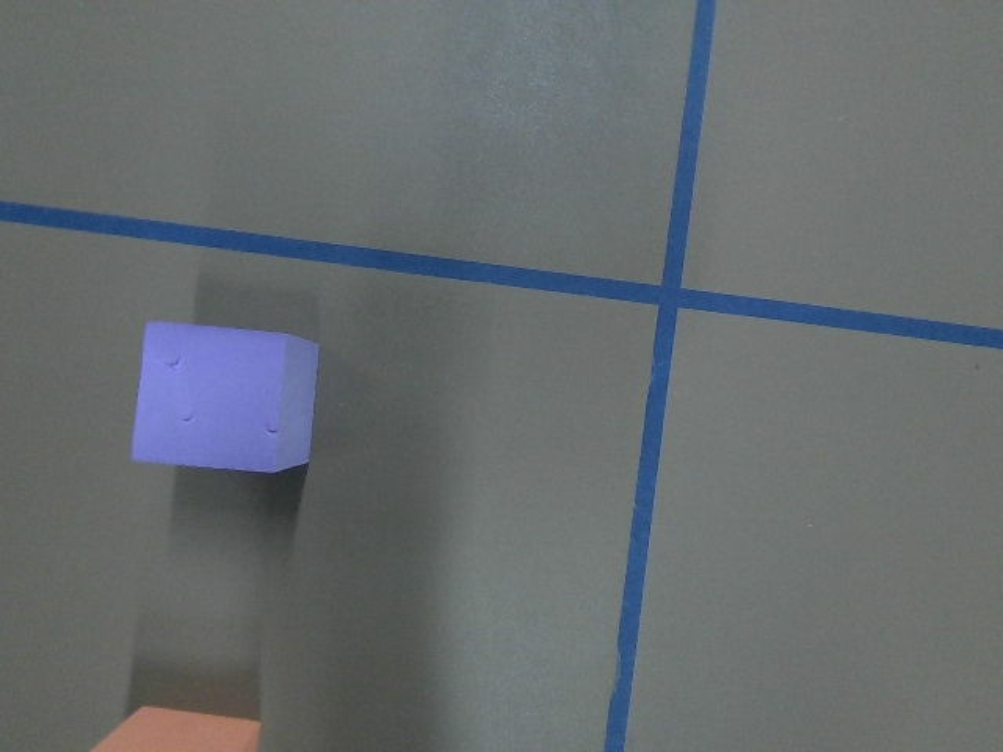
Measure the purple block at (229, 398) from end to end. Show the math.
Physical size ~ 7.8 cm
Opposite edges: (140, 390), (312, 406)
Size in the image = sqrt((312 - 140)**2 + (406 - 390)**2) = 173 px
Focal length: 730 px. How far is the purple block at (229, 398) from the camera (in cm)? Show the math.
Distance = focal length * physical size / size in the image = 730 * 7.8 / 173 = 32.9 cm
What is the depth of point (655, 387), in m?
0.376
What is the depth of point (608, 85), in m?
0.379
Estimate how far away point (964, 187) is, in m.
0.383
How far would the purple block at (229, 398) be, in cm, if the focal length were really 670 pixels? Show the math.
Distance = focal length * physical size / size in the image = 670 * 7.8 / 173 = 30.2 cm
